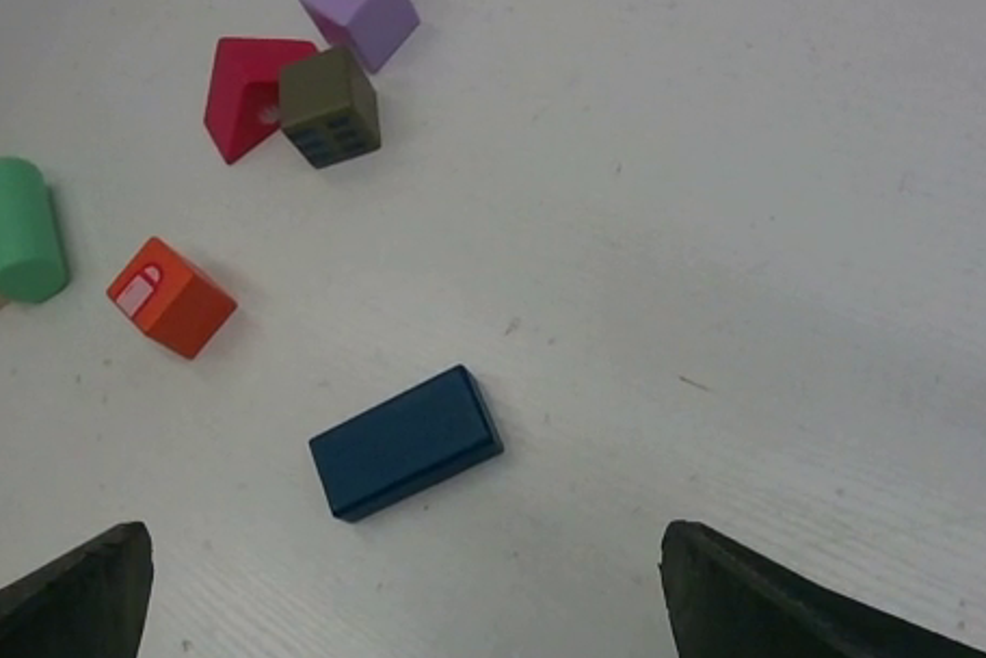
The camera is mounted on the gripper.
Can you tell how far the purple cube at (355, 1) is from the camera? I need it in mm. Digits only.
314

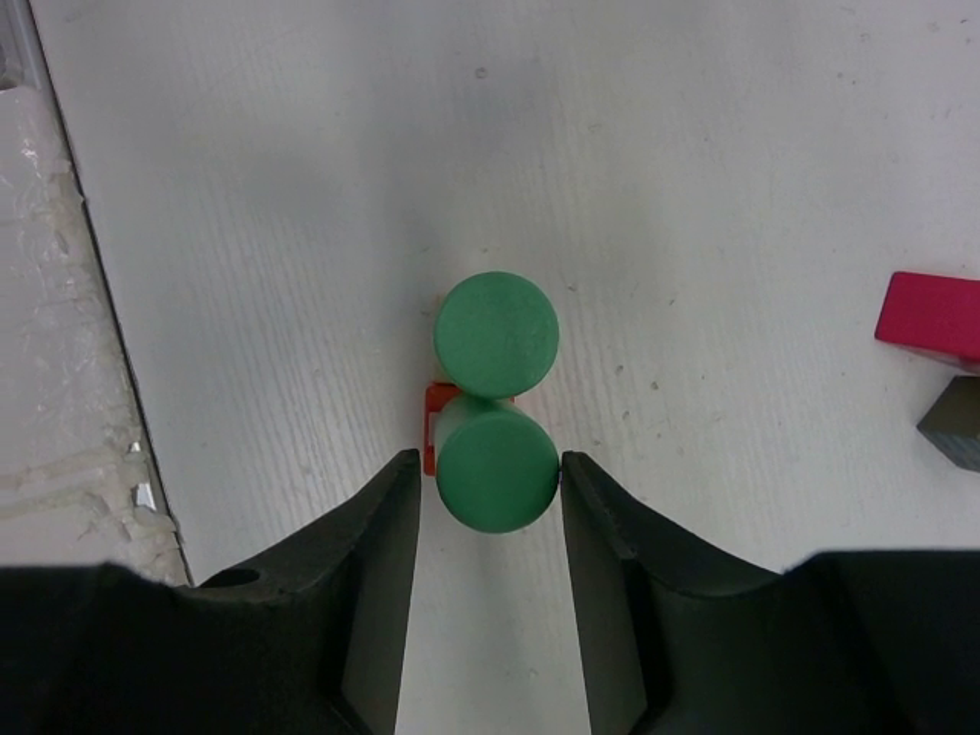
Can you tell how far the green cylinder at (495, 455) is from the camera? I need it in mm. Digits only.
136

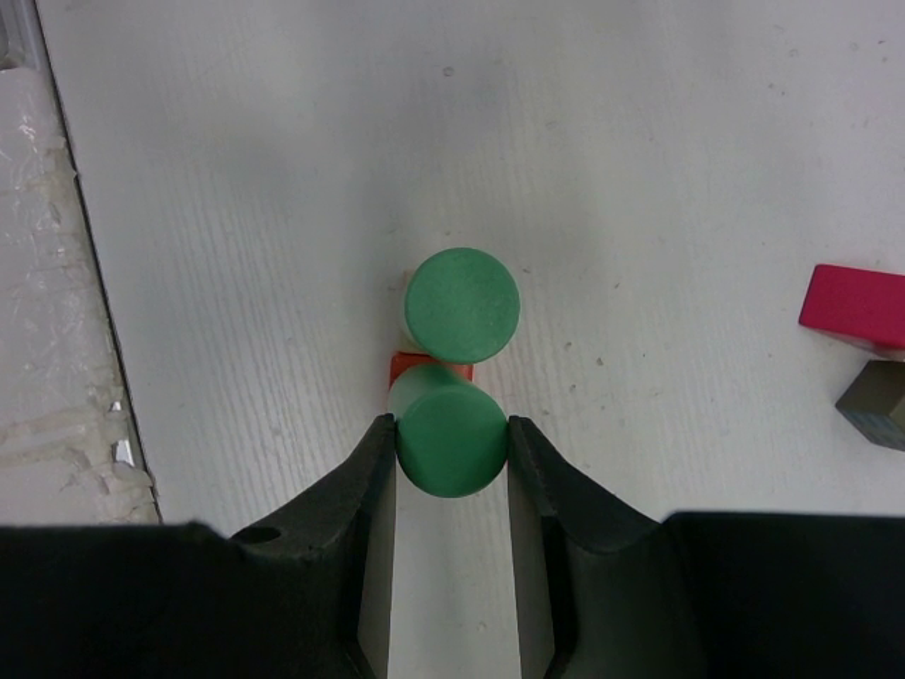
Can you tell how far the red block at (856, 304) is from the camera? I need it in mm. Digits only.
235

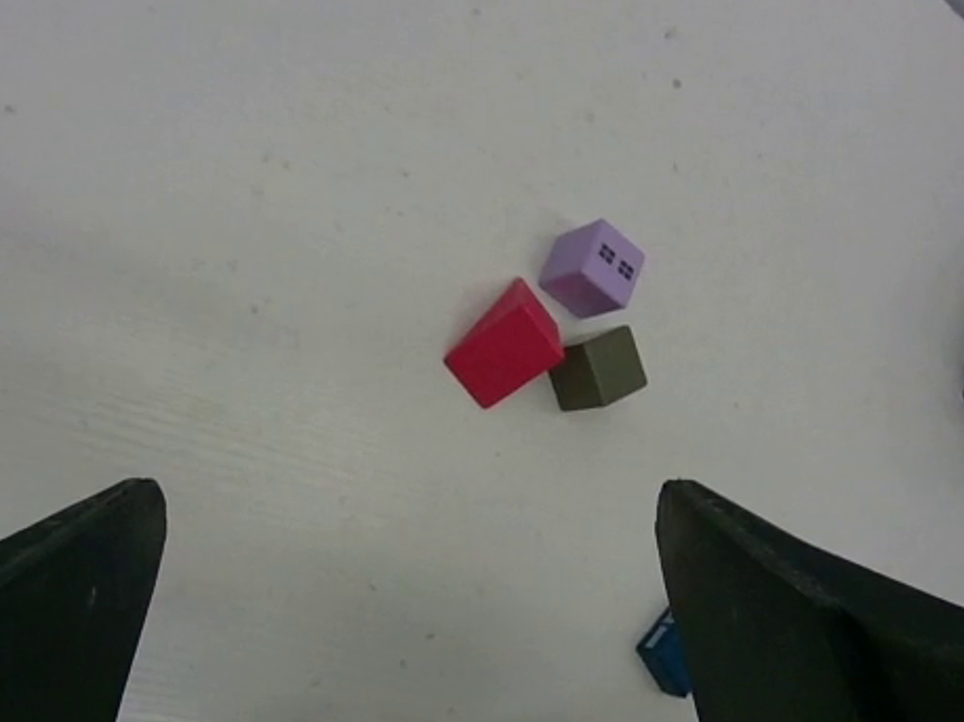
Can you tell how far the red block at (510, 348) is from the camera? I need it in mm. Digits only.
335

